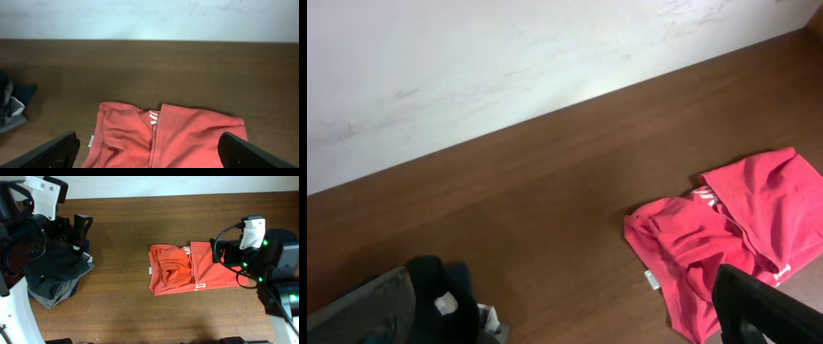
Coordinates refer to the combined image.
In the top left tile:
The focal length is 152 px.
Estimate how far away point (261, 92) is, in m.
0.456
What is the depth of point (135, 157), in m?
0.389
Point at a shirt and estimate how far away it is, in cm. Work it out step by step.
Pixel: (172, 135)
Opposite edges: (94, 134), (246, 134)
Apparent span = 246 - 94 = 152 px
Real span ~ 41.4 cm
Depth = focal length * real span / apparent span = 152 * 41.4 / 152 = 41.4 cm
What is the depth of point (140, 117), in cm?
43.0
